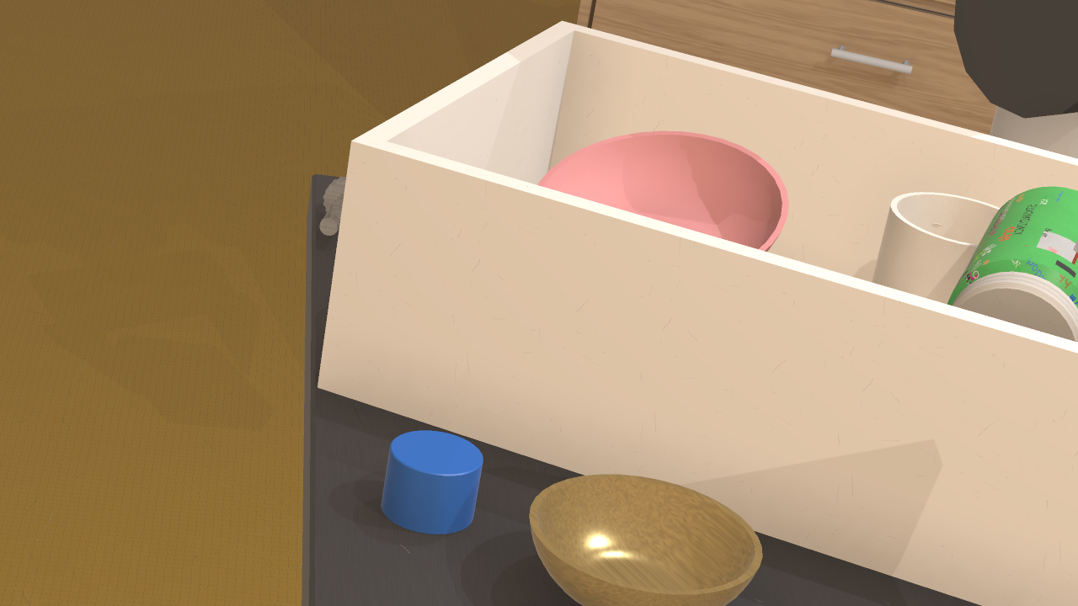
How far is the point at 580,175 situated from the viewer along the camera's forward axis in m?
1.045

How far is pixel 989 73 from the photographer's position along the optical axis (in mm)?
1165

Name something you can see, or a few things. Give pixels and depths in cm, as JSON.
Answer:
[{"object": "cylinder", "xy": [431, 482], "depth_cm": 89.1}]

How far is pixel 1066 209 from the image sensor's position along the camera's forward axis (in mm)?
971

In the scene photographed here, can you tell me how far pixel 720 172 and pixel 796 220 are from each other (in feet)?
0.430

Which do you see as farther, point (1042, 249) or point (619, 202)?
point (619, 202)

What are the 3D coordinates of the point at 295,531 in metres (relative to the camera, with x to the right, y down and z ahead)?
(-0.258, 0.242, 2.341)

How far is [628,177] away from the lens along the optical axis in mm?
1053

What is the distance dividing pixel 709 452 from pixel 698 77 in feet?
0.921

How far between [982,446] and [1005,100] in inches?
12.34

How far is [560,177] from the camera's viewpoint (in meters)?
1.038

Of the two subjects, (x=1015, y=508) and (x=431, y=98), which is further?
(x=431, y=98)

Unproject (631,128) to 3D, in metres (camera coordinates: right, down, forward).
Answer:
(0.049, -0.093, 1.182)

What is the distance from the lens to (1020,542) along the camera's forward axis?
906 mm

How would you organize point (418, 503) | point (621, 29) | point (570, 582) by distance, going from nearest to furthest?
point (570, 582)
point (418, 503)
point (621, 29)

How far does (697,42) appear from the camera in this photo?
296.0cm

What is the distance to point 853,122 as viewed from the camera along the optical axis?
3.727ft

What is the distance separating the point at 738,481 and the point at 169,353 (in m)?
1.817
